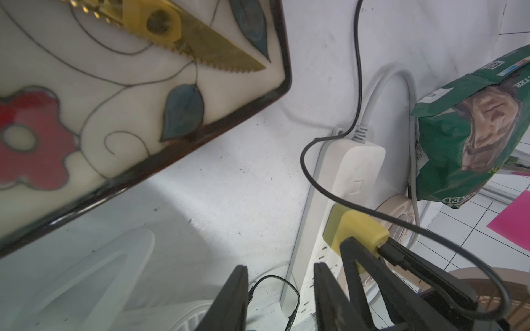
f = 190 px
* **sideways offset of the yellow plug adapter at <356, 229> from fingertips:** right: 7.8 cm
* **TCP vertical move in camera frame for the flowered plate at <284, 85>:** up
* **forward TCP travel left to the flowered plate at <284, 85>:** 6.2 cm
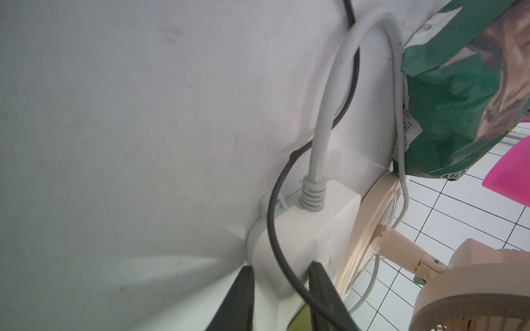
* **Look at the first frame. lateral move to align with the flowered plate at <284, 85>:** right: 1.0 cm
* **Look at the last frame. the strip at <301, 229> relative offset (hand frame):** right: 1.5 cm, up: 2.5 cm and forward: 0.1 cm
